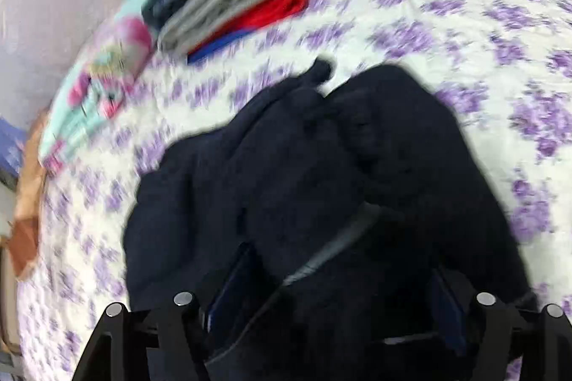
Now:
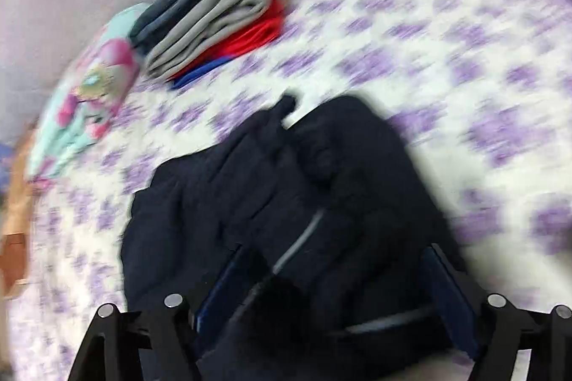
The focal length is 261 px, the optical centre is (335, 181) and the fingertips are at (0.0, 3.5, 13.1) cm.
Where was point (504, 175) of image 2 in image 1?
[550, 168]
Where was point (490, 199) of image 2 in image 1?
[536, 193]
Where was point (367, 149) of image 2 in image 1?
[409, 127]
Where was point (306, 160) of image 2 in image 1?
[347, 134]
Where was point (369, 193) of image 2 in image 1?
[412, 179]
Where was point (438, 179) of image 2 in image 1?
[486, 166]
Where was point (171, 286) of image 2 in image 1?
[180, 276]
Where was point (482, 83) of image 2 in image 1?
[524, 67]
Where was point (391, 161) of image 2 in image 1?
[436, 143]
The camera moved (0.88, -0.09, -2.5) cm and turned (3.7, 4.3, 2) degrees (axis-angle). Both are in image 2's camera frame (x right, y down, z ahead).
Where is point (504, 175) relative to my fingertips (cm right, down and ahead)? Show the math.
Match in image 1: (550, 168)
Lens distortion: too large to triangulate
Estimated depth ≈ 17.9 cm
Right of the camera ≈ 13.7 cm
Down from the camera ≈ -0.5 cm
From the fingertips = (right, down, depth) − fingertips = (13.7, -0.5, 17.9) − (0.0, 3.5, 13.1) = (13.7, -4.0, 4.8) cm
Would the fingertips close on that exact spot? no
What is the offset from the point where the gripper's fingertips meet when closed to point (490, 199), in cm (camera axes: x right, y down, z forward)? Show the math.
Match in image 1: (536, 193)
Lens distortion: too large to triangulate
Estimated depth ≈ 17.3 cm
Right of the camera ≈ 11.8 cm
Down from the camera ≈ 1.4 cm
From the fingertips = (right, down, depth) − fingertips = (11.8, 1.4, 17.3) − (0.0, 3.5, 13.1) = (11.8, -2.1, 4.2) cm
Would the fingertips close on that exact spot? no
